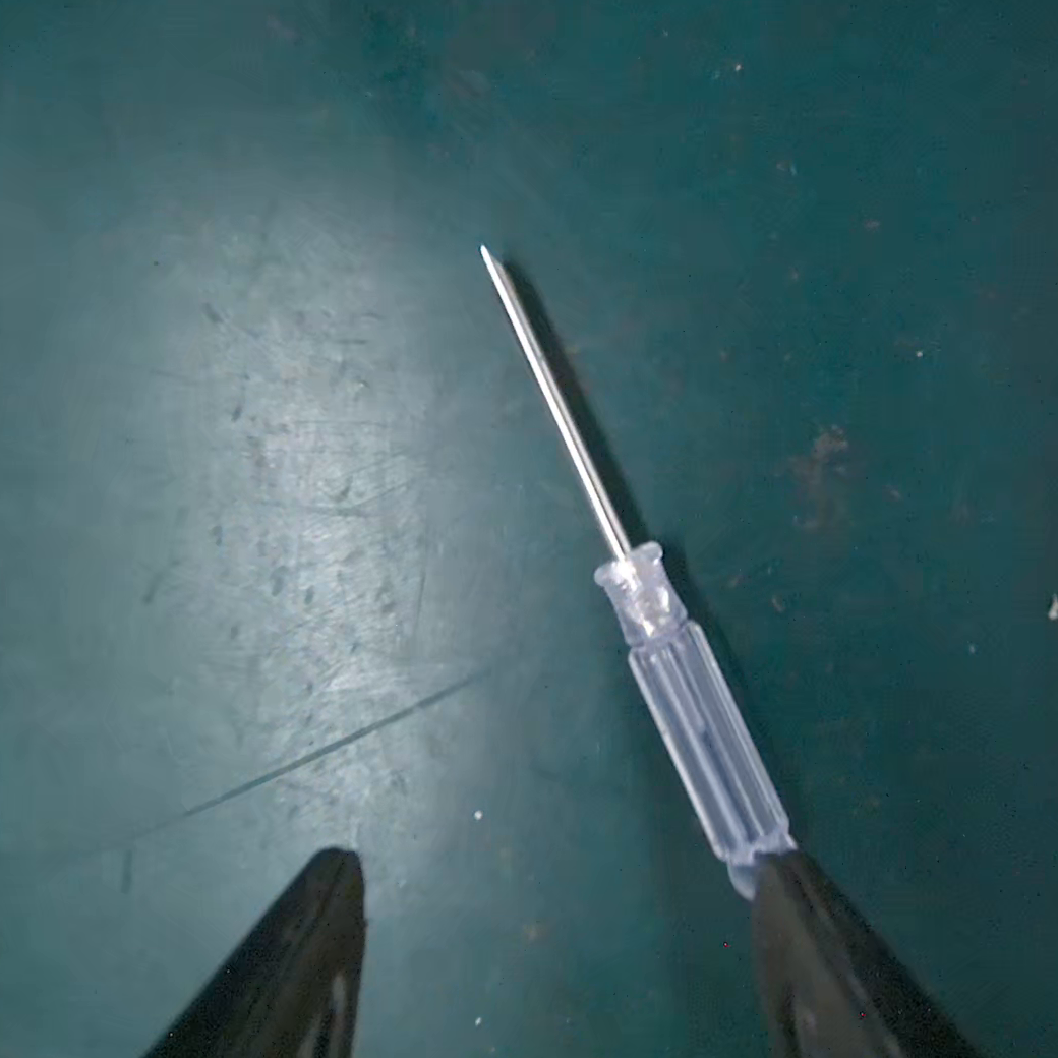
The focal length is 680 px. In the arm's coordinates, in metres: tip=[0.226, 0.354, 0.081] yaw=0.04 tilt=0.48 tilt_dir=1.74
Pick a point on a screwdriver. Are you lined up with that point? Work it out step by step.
Screwdriver: at (683, 685)
Where the gripper would land: (569, 738)
Gap right in the image: about 0.027 m
Gap up in the image: about 0.013 m
Image right, in the arm's axes = (cos(yaw), sin(yaw)) = (cos(0.04), sin(0.04)) = (0.999, 0.040)
Image up, in the arm's axes = (-sin(yaw), cos(yaw)) = (-0.040, 0.999)
Move = gap right * image right + gap up * image up = 0.027 * (0.999, 0.040) + 0.013 * (-0.040, 0.999) = (0.026, 0.014) m
Goal = tip + move = (0.226, 0.354) + (0.026, 0.014) = (0.252, 0.368) m
Distance to move = sqrt(0.026^2 + 0.014^2) = 0.030 m
Lined up (within 0.02 m)? 0.030 >= 0.02, so no
